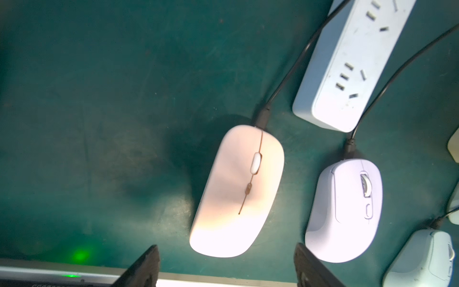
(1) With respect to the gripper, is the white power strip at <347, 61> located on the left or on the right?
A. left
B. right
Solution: B.
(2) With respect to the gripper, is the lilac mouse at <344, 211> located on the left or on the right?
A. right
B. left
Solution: A.
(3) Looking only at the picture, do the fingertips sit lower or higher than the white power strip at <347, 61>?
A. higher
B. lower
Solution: B.
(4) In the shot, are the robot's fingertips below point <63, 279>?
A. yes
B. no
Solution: B.
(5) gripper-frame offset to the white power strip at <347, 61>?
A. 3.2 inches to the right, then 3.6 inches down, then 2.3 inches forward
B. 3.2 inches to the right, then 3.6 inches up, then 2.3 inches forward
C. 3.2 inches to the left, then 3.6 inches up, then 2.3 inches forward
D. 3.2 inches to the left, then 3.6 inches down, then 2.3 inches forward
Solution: B.
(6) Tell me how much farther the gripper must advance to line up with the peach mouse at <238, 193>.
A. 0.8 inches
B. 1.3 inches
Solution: B.
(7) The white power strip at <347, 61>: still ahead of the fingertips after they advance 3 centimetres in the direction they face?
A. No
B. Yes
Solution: B.
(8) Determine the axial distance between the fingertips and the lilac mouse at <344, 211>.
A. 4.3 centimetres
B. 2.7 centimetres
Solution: A.
